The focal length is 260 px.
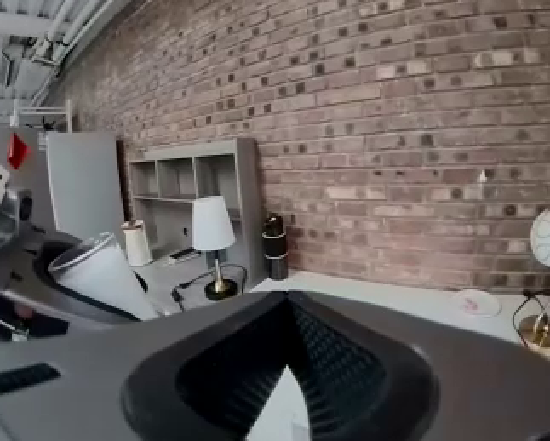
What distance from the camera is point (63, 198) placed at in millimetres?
1400

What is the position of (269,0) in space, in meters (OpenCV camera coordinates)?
(-0.030, -0.898, 0.822)

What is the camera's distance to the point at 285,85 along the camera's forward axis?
902 millimetres

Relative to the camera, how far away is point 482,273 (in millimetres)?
710

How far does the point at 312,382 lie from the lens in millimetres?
96

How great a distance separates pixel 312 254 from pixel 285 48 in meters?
0.833

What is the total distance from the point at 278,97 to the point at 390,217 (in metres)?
0.618

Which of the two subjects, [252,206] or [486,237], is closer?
[486,237]

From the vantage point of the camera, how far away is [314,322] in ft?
0.300

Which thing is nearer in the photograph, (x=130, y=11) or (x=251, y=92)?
(x=251, y=92)

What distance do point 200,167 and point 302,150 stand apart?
0.472 metres

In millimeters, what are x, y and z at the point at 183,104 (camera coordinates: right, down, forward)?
(-503, -606, 1245)

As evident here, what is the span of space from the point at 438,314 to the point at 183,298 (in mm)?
869

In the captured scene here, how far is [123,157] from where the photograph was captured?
5.728 ft

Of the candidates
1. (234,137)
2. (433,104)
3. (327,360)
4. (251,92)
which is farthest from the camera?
(234,137)

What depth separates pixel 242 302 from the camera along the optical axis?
0.346 feet

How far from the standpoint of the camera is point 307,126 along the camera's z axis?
0.904 m

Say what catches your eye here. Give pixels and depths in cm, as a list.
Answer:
- cup [101, 278]: 15.1 cm
